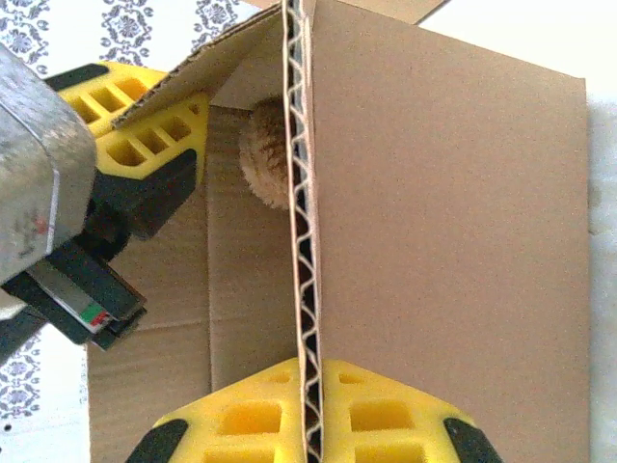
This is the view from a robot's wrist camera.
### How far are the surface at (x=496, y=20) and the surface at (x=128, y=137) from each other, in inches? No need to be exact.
10in

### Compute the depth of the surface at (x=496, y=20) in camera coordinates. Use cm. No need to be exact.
26cm

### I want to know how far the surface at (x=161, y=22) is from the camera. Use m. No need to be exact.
0.61m

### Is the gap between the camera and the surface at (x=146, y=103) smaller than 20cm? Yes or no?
Yes

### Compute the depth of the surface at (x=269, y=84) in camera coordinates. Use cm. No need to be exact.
17cm

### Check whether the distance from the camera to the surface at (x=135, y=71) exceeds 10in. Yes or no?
No

